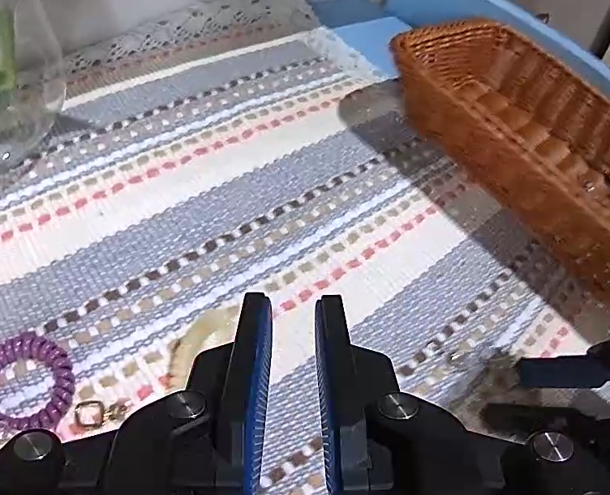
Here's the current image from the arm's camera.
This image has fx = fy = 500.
How far does the camera sit from the spot at (238, 246)? Report lengths in centimetres. Answer in a sentence. Answer: The depth is 29 cm.
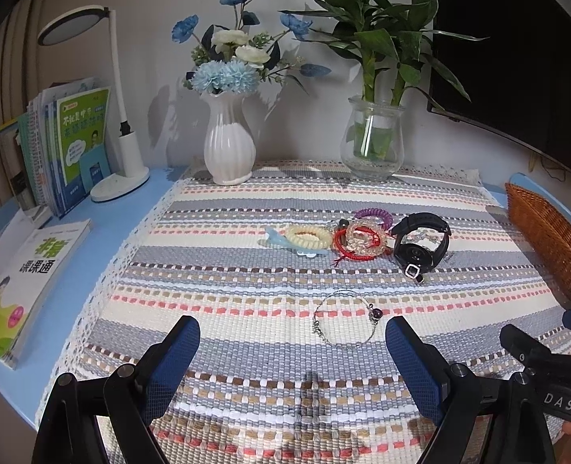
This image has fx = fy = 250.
How far does the camera sit from the white flower vase seen at (229, 146)? Report lengths in centimetres. Answer in a sentence. Answer: The depth is 39 cm.
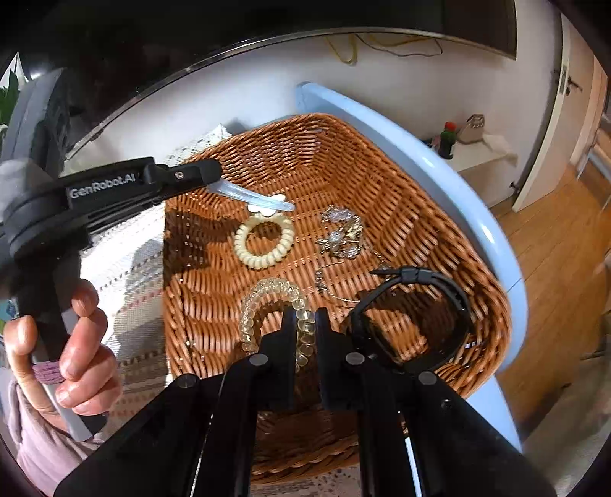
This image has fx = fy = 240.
How far does the camera sit from the pale blue board seen at (439, 168)? Report lengths in centimetres. Answer in a sentence. Answer: The depth is 14 cm.
